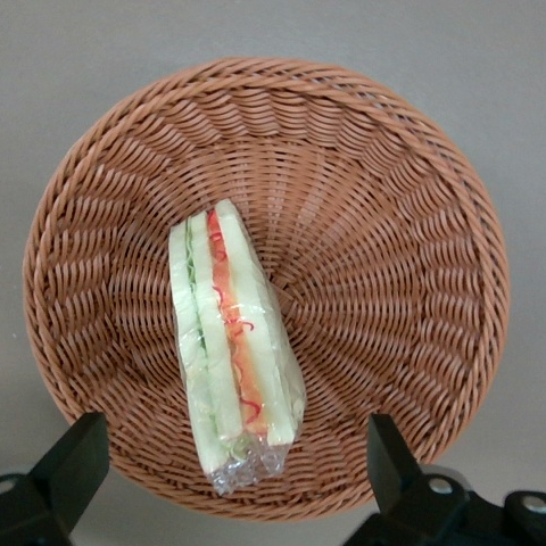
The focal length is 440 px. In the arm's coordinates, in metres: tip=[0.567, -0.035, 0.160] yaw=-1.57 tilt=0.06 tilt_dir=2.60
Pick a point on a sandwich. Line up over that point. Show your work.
Sandwich: pixel (231, 342)
Where the gripper would land: (252, 359)
Error right in the image: about -0.011 m
Error up in the image: about 0.005 m
Image right, in the arm's axes = (cos(yaw), sin(yaw)) = (cos(-1.57), sin(-1.57)) = (0.001, -1.000)
Image up, in the arm's axes = (-sin(yaw), cos(yaw)) = (1.000, 0.001)
Move = error right * image right + error up * image up = -0.011 * (0.001, -1.000) + 0.005 * (1.000, 0.001) = (0.005, 0.011) m
New position = tip + move = (0.567, -0.035) + (0.005, 0.011) = (0.572, -0.024) m
Length of the move = sqrt(0.005^2 + 0.011^2) = 0.012 m
Lined up to begin with (within 0.02 m)? 0.012 < 0.02, so yes
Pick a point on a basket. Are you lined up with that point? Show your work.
Basket: pixel (362, 308)
Where the gripper would land: (252, 359)
Error right in the image: about 0.070 m
Error up in the image: about 0.001 m
Image right, in the arm's axes = (cos(yaw), sin(yaw)) = (cos(-1.57), sin(-1.57)) = (0.001, -1.000)
Image up, in the arm's axes = (-sin(yaw), cos(yaw)) = (1.000, 0.001)
Move = error right * image right + error up * image up = 0.070 * (0.001, -1.000) + 0.001 * (1.000, 0.001) = (0.001, -0.070) m
New position = tip + move = (0.567, -0.035) + (0.001, -0.070) = (0.568, -0.105) m
Length of the move = sqrt(0.001^2 + (-0.070)^2) = 0.070 m
Lined up (within 0.02 m)? 0.070 >= 0.02, so no
